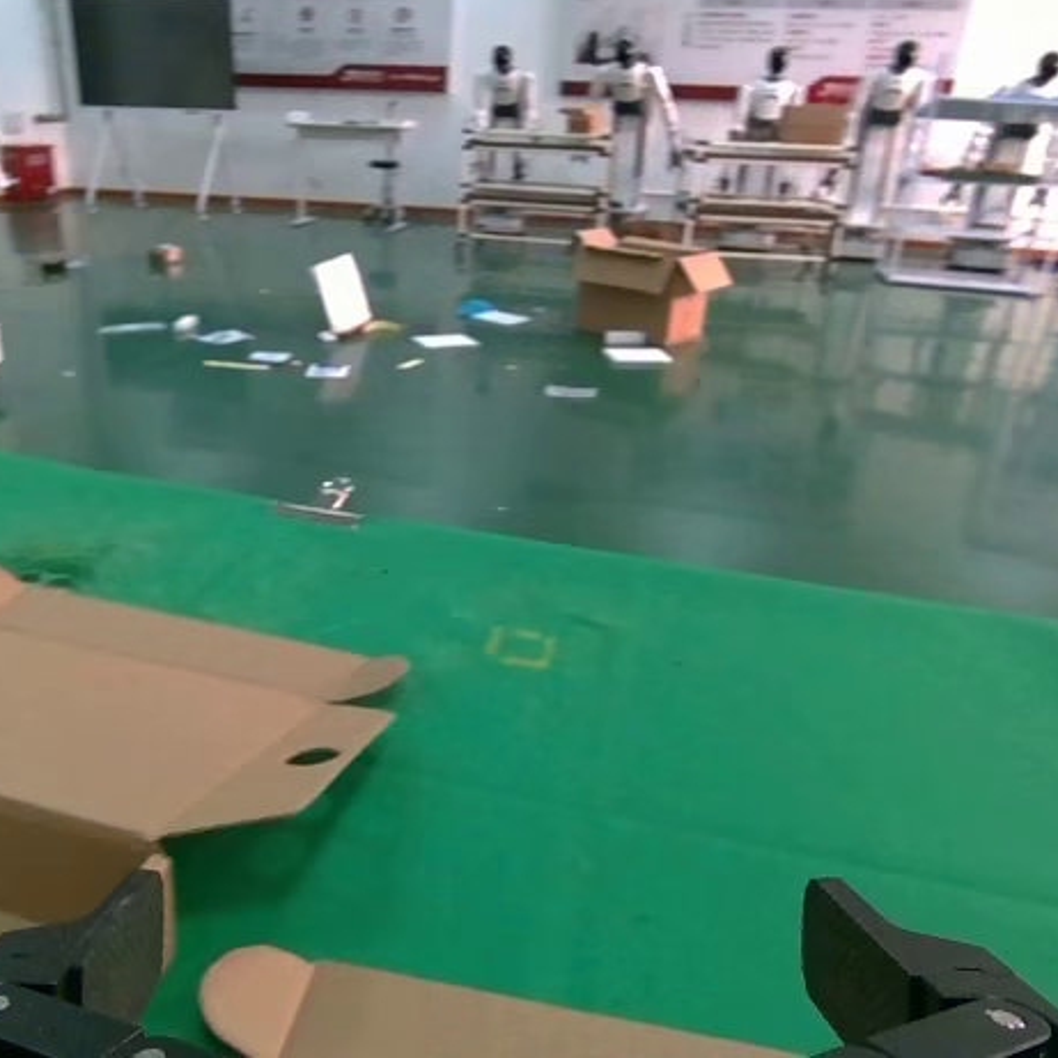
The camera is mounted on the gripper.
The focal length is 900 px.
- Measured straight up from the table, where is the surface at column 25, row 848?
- Its height is 34 mm.
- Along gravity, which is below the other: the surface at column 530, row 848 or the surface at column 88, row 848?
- The surface at column 530, row 848 is lower.
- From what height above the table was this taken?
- The camera is at 303 mm.
